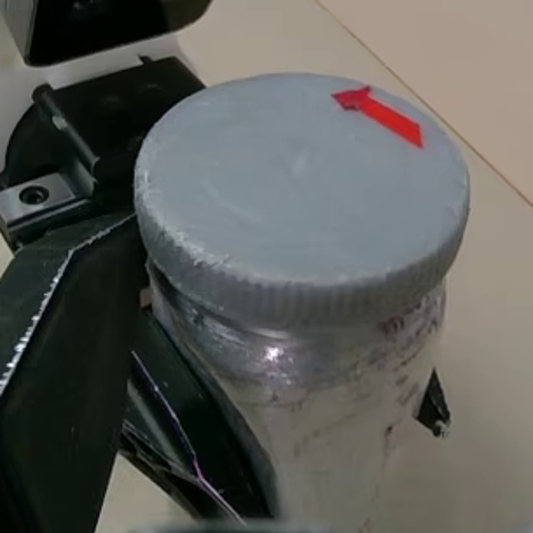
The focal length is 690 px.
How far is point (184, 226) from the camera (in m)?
0.084
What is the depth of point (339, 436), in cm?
10.2
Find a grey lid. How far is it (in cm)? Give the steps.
Pixel: (289, 214)
Opposite edges: (137, 201), (467, 201)
Span in the image = 467 - 137 = 330 px
Actual span ≈ 4.3 cm
Depth = focal length · actual span / span in the image = 690 · 4.3 / 330 = 9.0 cm
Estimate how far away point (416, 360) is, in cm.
9.9
